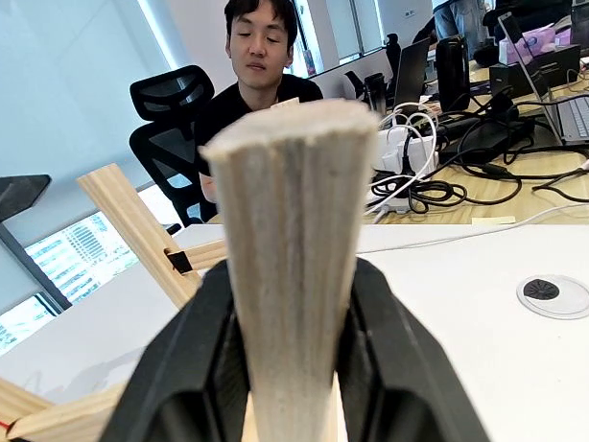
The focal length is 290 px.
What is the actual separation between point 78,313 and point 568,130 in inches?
37.84

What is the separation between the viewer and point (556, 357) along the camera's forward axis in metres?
0.215

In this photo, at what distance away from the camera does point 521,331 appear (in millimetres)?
242

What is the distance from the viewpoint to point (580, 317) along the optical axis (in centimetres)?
23.5

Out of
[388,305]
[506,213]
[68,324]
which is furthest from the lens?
[68,324]

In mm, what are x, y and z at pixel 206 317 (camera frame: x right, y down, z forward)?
(-19, 21, 62)

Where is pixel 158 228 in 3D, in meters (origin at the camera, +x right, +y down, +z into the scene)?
(-0.117, 0.007, 0.251)

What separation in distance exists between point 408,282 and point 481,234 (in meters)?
0.119

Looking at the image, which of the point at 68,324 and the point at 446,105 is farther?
the point at 446,105

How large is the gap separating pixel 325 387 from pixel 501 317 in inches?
10.23

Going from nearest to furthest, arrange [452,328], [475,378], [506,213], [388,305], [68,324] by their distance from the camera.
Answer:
[388,305]
[475,378]
[452,328]
[506,213]
[68,324]

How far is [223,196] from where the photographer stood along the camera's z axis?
5.7 cm

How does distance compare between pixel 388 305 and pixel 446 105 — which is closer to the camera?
pixel 388 305

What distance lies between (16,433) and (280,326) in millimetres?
222

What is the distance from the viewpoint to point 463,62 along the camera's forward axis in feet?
3.022

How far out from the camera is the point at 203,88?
130.6 cm

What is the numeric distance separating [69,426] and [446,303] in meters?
0.318

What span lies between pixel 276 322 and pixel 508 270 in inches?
13.04

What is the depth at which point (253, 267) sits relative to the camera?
0.060m

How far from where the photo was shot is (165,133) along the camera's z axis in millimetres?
1288

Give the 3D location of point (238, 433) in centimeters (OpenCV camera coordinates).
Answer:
(-1.3, 5.0, 6.6)

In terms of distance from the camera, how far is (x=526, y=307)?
261 mm

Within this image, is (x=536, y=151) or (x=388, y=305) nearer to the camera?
(x=388, y=305)
